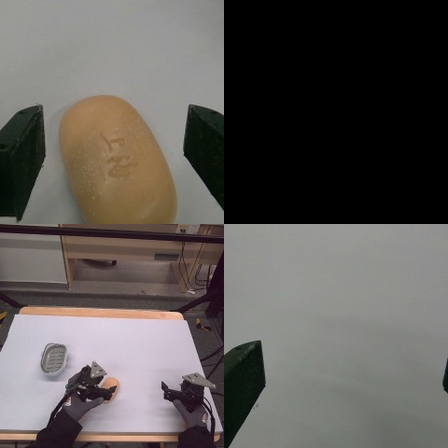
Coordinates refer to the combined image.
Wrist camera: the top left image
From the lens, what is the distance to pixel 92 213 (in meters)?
0.123

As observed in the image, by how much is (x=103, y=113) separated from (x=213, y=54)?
128 mm

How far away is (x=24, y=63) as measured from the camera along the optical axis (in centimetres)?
18.5

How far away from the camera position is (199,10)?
24.7cm

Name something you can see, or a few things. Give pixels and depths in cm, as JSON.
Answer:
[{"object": "orange oval soap bar", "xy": [117, 165], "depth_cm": 13.2}]

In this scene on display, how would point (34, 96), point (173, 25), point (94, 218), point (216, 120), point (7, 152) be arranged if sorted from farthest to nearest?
1. point (173, 25)
2. point (34, 96)
3. point (94, 218)
4. point (216, 120)
5. point (7, 152)

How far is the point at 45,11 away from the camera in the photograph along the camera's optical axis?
0.220m

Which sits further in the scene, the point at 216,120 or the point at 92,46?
the point at 92,46

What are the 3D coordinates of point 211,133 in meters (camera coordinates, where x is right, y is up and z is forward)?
(0.035, -0.007, 0.087)

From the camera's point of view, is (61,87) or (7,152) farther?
(61,87)

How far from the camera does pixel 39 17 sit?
214 millimetres

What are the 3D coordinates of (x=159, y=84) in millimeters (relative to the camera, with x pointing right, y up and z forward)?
(38, 22, 191)

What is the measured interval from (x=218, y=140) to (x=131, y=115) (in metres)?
0.076

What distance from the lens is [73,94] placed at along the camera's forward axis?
176mm

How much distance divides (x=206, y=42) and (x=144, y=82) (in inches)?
3.16

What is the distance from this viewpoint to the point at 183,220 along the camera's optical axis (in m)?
0.143

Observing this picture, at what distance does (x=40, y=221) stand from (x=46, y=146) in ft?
0.150

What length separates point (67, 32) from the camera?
0.683 feet
